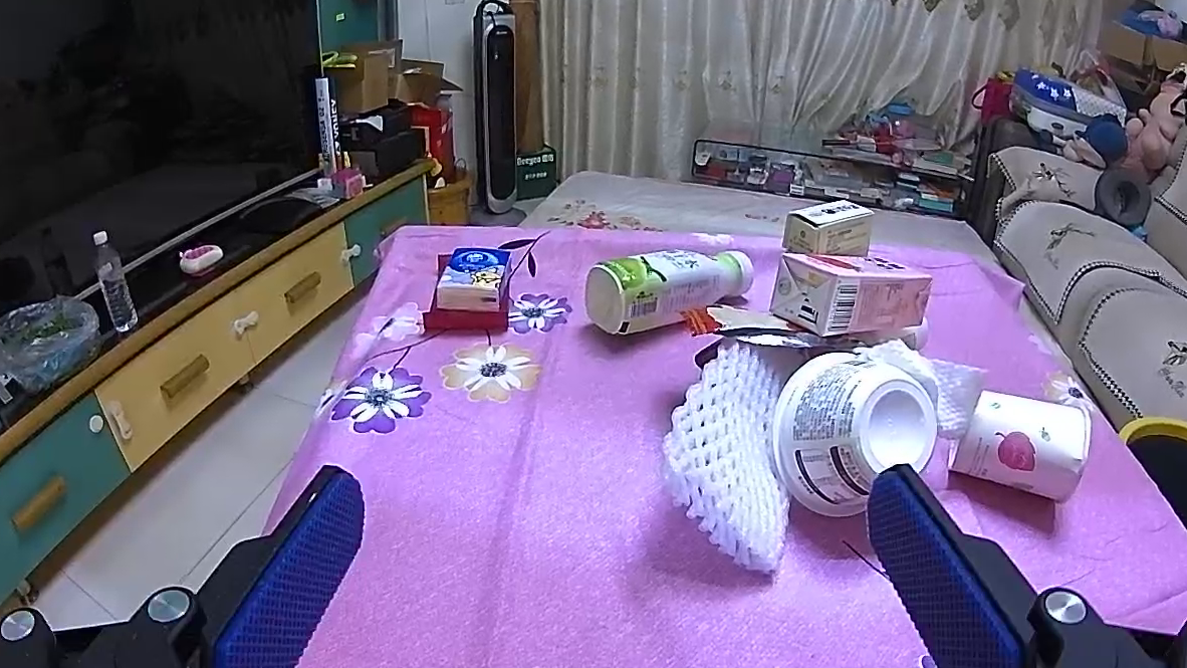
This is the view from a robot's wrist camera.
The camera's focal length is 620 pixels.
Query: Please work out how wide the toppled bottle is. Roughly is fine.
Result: 56 millimetres
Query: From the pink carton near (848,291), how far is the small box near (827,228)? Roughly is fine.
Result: 63 millimetres
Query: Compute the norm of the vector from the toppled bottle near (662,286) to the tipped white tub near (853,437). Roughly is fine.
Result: 217 millimetres
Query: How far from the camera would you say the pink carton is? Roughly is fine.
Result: 347 millimetres
